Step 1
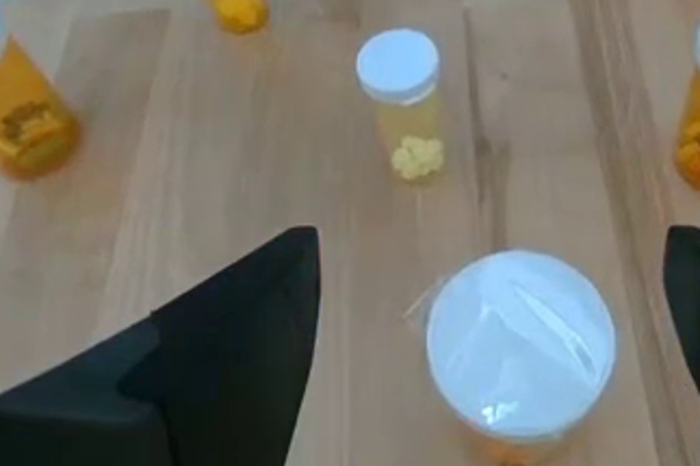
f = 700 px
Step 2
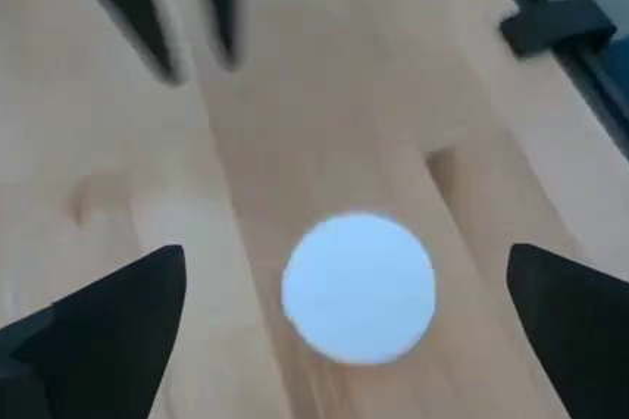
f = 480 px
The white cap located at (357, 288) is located 1.2 inches from the end effector's fingertips.
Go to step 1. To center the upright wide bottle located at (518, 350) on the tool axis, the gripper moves 0.4 inches to the right and 1.9 inches down.
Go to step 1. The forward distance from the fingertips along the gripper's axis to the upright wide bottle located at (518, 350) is 1.6 inches.
